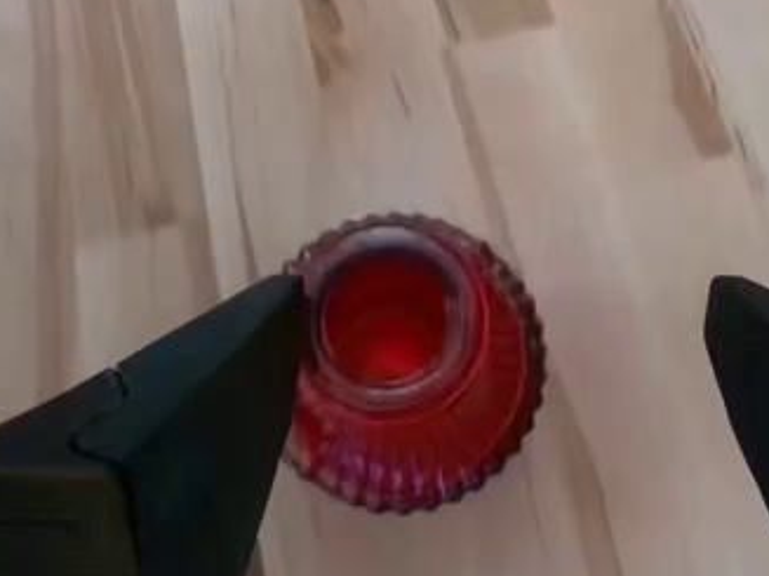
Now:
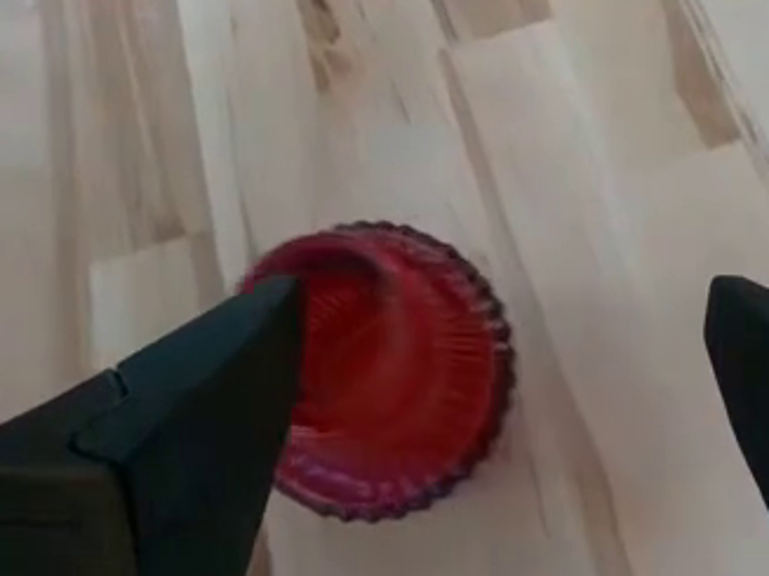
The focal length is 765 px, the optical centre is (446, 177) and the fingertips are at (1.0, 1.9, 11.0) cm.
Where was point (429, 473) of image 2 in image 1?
[460, 466]
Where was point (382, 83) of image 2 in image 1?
[384, 78]
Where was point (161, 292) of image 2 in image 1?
[150, 280]
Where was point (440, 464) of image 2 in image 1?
[472, 457]
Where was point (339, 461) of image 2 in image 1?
[370, 453]
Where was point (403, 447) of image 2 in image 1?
[433, 440]
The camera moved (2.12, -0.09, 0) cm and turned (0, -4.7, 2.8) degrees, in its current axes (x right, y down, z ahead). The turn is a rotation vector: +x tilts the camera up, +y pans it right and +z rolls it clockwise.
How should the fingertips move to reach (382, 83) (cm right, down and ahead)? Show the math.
In image 1: (384, 78)
Lens distortion: small
Without the rotation = (384, 78) rotated by (0, 4.7, -2.8) degrees = (442, 80)
Disparity in x = 442 − 382 = 60 px
Pixels from centre = 442 − 446 = -4 px
Depth = (focal length × move right − pixels from centre × move ahead) ÷ disparity = (765 × 2.12 − (-4) × 0) ÷ 60 = (1621.8 − 0) ÷ 60 = 1621.8 ÷ 60 = 27.0 cm
Right of the camera = (x − centre x) × depth ÷ focal length = (382 − 446) × 27.0 ÷ 765 = -2.3 cm
Down from the camera = (y − centre y) × depth ÷ focal length = (83 − 177) × 27.0 ÷ 765 = -3.3 cm
Offset = (right, down, depth) − fingertips = (-2.3, -3.3, 27.0) − (1.0, 1.9, 11.0) = (-3.3, -5.2, 16.0) cm
Between the fingers? no
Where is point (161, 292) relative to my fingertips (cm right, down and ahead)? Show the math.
In image 1: (150, 280)
Lens distortion: small
Without the rotation = (150, 280) rotated by (0, 4.7, -2.8) degrees = (225, 290)
Disparity in x = 225 − 161 = 64 px
Pixels from centre = 225 − 446 = -221 px
Depth = (focal length × move right − pixels from centre × move ahead) ÷ disparity = (765 × 2.12 − (-221) × 0) ÷ 64 = (1621.8 − 0) ÷ 64 = 1621.8 ÷ 64 = 25.3 cm
Right of the camera = (x − centre x) × depth ÷ focal length = (161 − 446) × 25.3 ÷ 765 = -9.4 cm
Down from the camera = (y − centre y) × depth ÷ focal length = (292 − 177) × 25.3 ÷ 765 = 3.8 cm
Offset = (right, down, depth) − fingertips = (-9.4, 3.8, 25.3) − (1.0, 1.9, 11.0) = (-10.4, 1.9, 14.3) cm
Between the fingers? no
